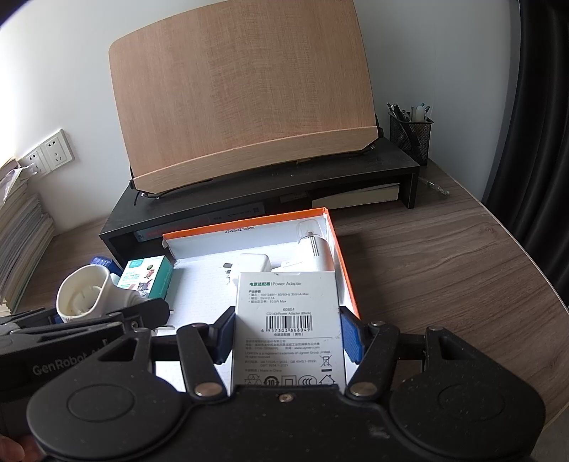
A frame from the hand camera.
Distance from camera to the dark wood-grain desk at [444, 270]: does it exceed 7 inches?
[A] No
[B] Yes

[B]

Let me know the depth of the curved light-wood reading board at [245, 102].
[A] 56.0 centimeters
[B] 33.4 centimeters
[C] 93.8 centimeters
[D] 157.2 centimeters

[B]

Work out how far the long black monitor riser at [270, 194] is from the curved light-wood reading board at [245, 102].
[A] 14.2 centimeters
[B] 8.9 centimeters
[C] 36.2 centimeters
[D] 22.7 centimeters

[A]

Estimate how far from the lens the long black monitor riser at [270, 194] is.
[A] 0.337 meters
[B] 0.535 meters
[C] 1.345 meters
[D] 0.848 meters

[A]

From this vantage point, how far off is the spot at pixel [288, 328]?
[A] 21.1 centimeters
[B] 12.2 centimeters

[B]

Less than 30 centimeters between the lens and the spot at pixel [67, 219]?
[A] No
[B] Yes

[A]

